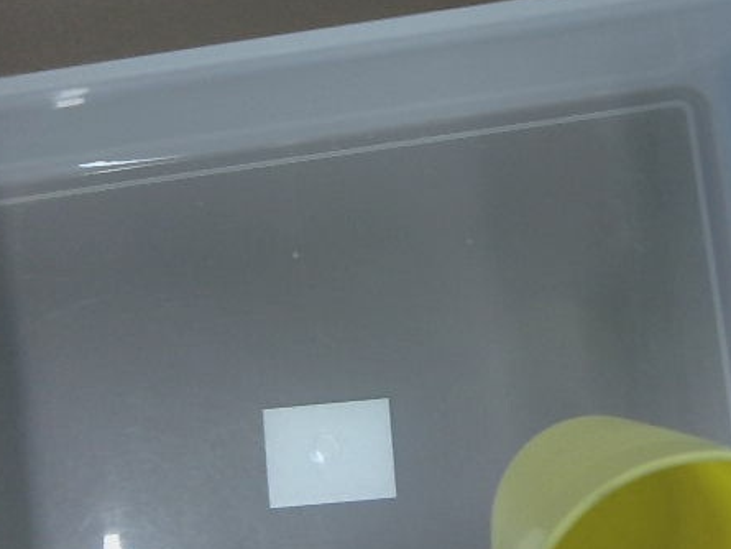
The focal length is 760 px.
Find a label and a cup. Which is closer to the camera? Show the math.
Label: pixel (329, 454), depth ≈ 26.6 cm
Cup: pixel (698, 525), depth ≈ 21.1 cm
Compare the depths: 21.1 < 26.6
Closer to the camera: cup
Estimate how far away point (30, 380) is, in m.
0.27
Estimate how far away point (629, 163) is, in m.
0.27
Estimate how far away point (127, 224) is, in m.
0.27
